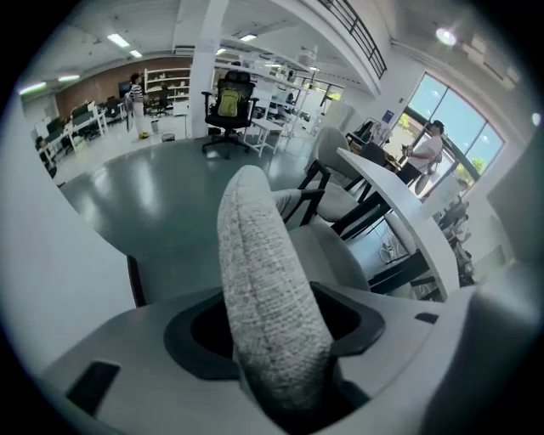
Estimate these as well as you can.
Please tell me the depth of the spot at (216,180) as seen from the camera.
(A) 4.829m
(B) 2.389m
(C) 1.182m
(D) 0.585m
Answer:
C
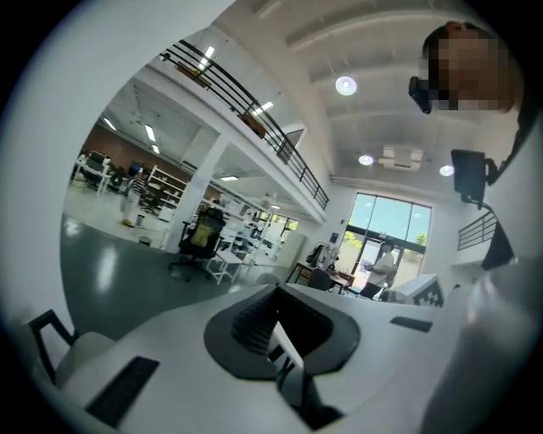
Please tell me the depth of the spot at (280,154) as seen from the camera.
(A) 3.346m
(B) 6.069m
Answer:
A
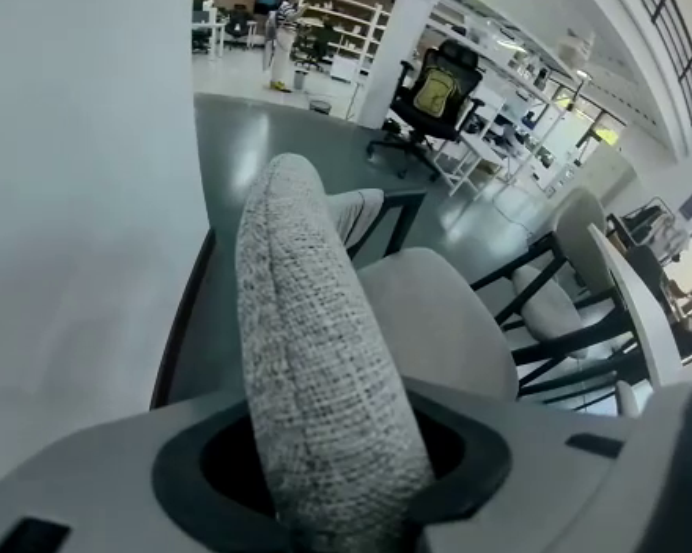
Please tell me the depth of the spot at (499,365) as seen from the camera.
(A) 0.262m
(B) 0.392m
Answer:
B
